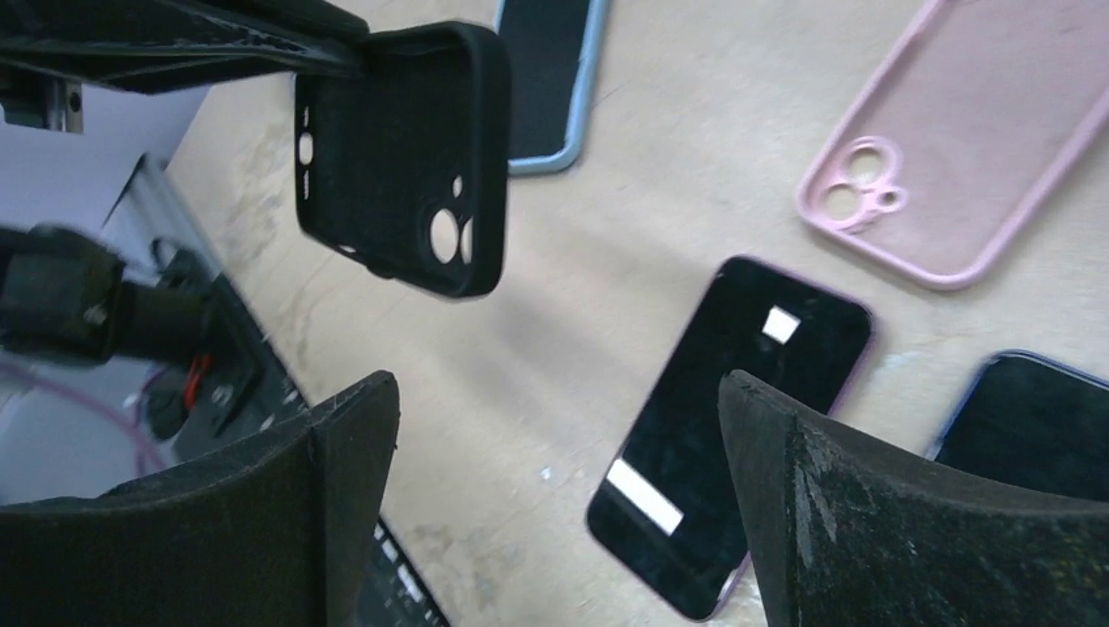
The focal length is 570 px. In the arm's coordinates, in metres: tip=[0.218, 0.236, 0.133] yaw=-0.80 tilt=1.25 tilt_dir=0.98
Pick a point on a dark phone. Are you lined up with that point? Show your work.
Dark phone: at (1025, 434)
Where the gripper would land, going straight down: (705, 423)
Error right in the picture: about 0.109 m
Error up in the picture: about -0.011 m
Picture right, in the arm's axes = (cos(yaw), sin(yaw)) = (cos(-0.80), sin(-0.80)) = (0.697, -0.717)
Picture up, in the arm's axes = (-sin(yaw), cos(yaw)) = (0.717, 0.697)
Move = error right * picture right + error up * picture up = 0.109 * (0.697, -0.717) + (-0.011) * (0.717, 0.697) = (0.068, -0.086) m
New position = tip + move = (0.218, 0.236) + (0.068, -0.086) = (0.286, 0.150) m
Distance to move = sqrt(0.068^2 + (-0.086)^2) = 0.110 m
Lined up (within 0.02 m)? 0.110 >= 0.02, so no
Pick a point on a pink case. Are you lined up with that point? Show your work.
Pink case: at (980, 111)
Where the gripper would land, going straight down: (705, 423)
Error right in the picture: about 0.118 m
Error up in the picture: about 0.111 m
Picture right, in the arm's axes = (cos(yaw), sin(yaw)) = (cos(-0.80), sin(-0.80)) = (0.697, -0.717)
Picture up, in the arm's axes = (-sin(yaw), cos(yaw)) = (0.717, 0.697)
Move = error right * picture right + error up * picture up = 0.118 * (0.697, -0.717) + 0.111 * (0.717, 0.697) = (0.162, -0.007) m
New position = tip + move = (0.218, 0.236) + (0.162, -0.007) = (0.380, 0.229) m
Distance to move = sqrt(0.162^2 + (-0.007)^2) = 0.162 m
Lined up (within 0.02 m)? 0.162 >= 0.02, so no
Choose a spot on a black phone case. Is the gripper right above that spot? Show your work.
Black phone case: at (402, 127)
Where the gripper would land, going straight down: (705, 423)
Error right in the picture: about -0.047 m
Error up in the picture: about 0.085 m
Picture right, in the arm's axes = (cos(yaw), sin(yaw)) = (cos(-0.80), sin(-0.80)) = (0.697, -0.717)
Picture up, in the arm's axes = (-sin(yaw), cos(yaw)) = (0.717, 0.697)
Move = error right * picture right + error up * picture up = -0.047 * (0.697, -0.717) + 0.085 * (0.717, 0.697) = (0.028, 0.093) m
New position = tip + move = (0.218, 0.236) + (0.028, 0.093) = (0.246, 0.329) m
Distance to move = sqrt(0.028^2 + 0.093^2) = 0.097 m
Lined up (within 0.02 m)? 0.097 >= 0.02, so no
